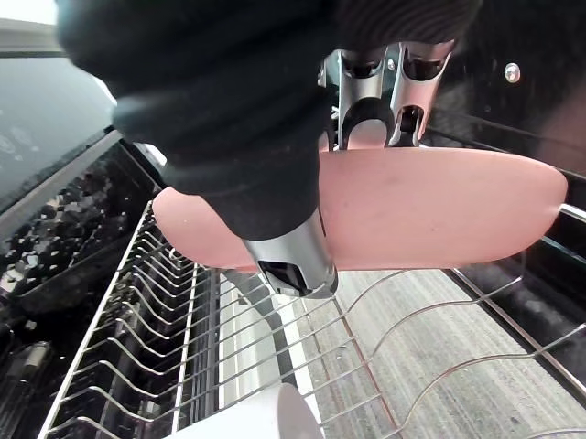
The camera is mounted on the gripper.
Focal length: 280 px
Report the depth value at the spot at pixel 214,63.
4.5 cm
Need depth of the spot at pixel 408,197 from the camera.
9.9 cm
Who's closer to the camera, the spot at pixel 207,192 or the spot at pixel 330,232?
The spot at pixel 207,192
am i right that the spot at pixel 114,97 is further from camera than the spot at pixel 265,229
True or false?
False
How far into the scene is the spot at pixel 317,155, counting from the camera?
6.6 cm
